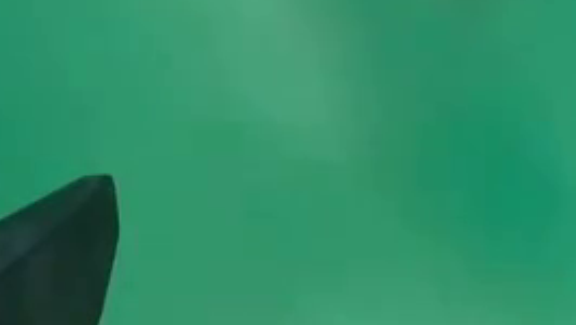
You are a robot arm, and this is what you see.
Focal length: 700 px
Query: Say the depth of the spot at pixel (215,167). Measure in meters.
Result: About 0.222 m from the camera.
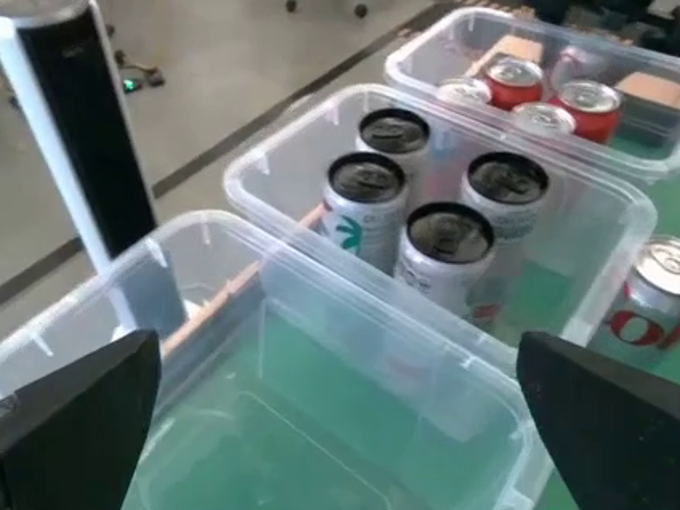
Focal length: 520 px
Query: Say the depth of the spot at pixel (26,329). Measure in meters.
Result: About 0.276 m from the camera.
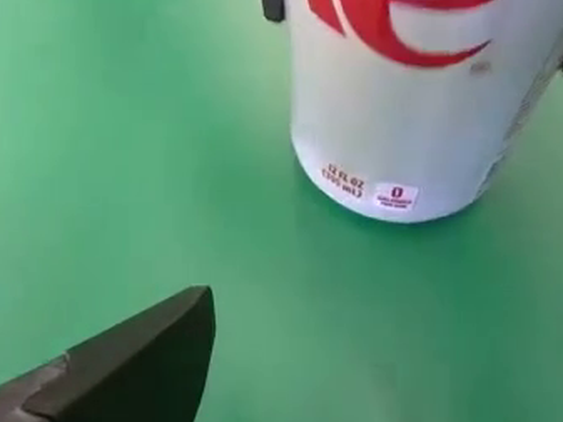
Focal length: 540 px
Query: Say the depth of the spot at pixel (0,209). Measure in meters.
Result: About 0.155 m from the camera.
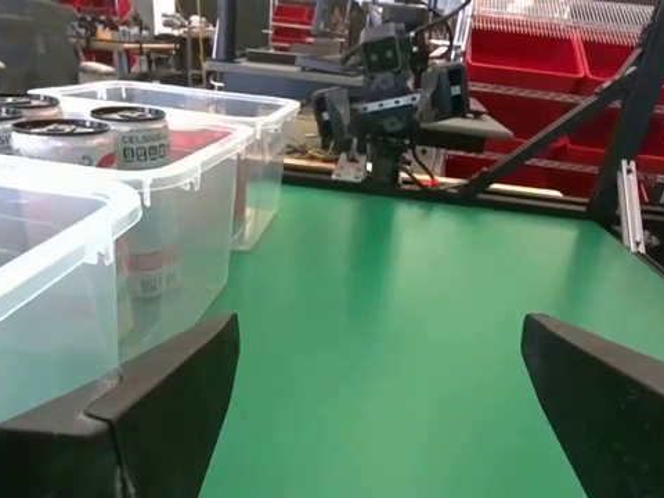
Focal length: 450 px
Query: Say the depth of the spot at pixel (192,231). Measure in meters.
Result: About 0.327 m from the camera.
